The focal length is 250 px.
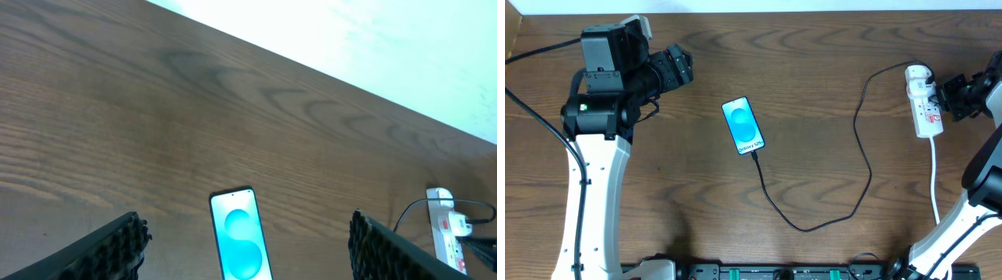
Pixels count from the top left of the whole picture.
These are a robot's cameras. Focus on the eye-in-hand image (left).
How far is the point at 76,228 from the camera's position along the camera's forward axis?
311mm

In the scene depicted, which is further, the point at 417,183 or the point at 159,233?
the point at 417,183

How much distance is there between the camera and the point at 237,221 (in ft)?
1.268

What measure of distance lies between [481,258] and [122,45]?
78.4 cm

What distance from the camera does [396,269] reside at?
0.072 m

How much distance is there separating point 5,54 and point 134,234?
404mm

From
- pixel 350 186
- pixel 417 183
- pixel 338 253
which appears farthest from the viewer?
pixel 417 183

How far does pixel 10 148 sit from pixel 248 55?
0.391 m

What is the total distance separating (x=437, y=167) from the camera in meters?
0.643

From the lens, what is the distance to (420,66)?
0.521m

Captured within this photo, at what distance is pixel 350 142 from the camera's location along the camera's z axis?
544 millimetres

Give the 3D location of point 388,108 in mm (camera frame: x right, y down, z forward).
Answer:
(348, -80, 633)

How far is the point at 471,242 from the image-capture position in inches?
20.32

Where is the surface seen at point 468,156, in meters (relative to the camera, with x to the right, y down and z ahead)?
(0.626, 0.047, 0.717)

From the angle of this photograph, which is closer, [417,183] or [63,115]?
[63,115]

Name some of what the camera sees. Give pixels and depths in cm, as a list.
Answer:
- white wall (372, 39): 47.0 cm

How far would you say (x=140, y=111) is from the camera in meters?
0.385

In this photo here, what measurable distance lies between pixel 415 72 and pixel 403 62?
1.78 inches
